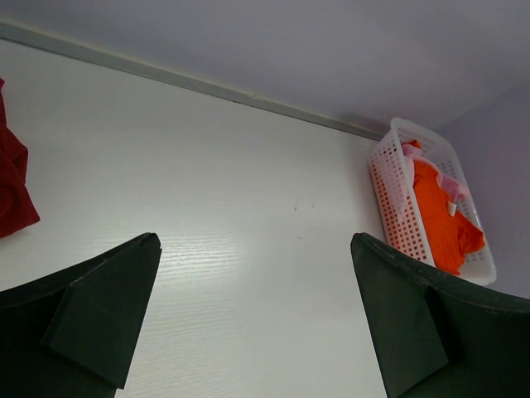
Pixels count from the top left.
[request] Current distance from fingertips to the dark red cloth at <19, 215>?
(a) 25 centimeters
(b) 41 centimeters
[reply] (a) 25 centimeters
